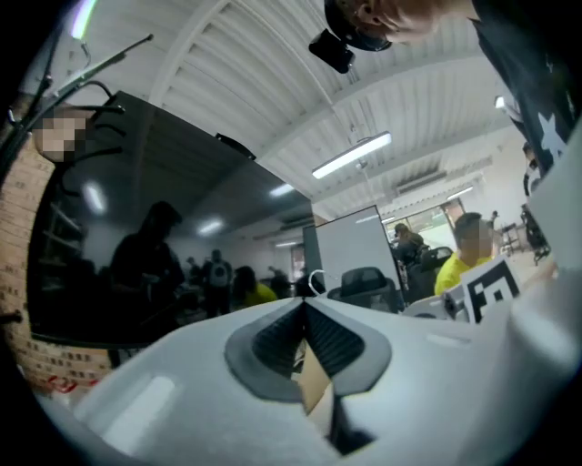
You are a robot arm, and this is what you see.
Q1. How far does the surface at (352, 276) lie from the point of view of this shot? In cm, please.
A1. Around 81.2 centimetres.

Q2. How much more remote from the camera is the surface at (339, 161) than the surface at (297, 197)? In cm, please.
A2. Something like 64.3 centimetres.

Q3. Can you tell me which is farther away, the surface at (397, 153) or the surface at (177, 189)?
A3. the surface at (397, 153)

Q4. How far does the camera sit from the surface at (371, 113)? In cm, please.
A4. The camera is 117.2 centimetres from the surface at (371, 113).

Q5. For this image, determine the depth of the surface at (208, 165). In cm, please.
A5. I'd say 38.8 centimetres.

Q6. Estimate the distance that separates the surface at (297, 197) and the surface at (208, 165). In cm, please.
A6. About 53.5 centimetres, straight-line.

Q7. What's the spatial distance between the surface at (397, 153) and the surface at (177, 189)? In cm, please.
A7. Looks like 271.2 centimetres.

